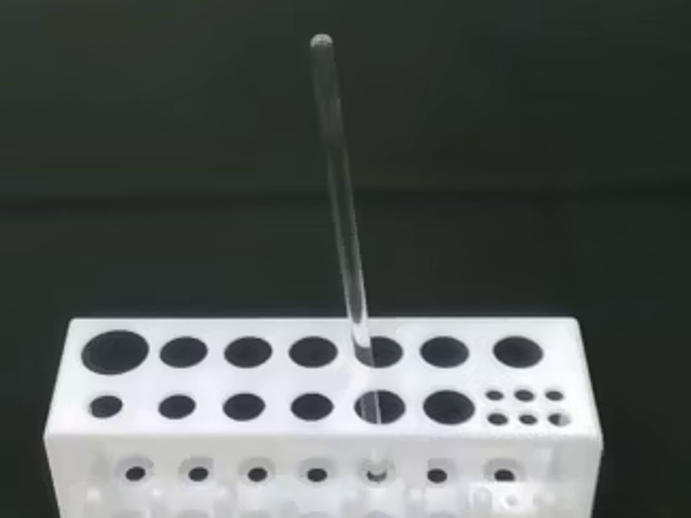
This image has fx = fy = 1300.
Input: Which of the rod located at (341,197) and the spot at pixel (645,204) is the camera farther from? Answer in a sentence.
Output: My answer is the spot at pixel (645,204).
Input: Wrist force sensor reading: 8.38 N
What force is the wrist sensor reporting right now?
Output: 8.38 N
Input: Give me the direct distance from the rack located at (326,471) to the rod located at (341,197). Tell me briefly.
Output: About 119 millimetres apart.
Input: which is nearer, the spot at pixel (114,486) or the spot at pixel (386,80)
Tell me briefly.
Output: Closer: the spot at pixel (114,486)
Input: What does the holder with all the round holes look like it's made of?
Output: White plastic
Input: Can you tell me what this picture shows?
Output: A clear, thin rod stands at a slight tilt in a white rack with round holes, against a dark background.
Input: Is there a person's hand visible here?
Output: No, no hand is visible.
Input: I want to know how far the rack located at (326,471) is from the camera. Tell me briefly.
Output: Somewhere near 548 millimetres.
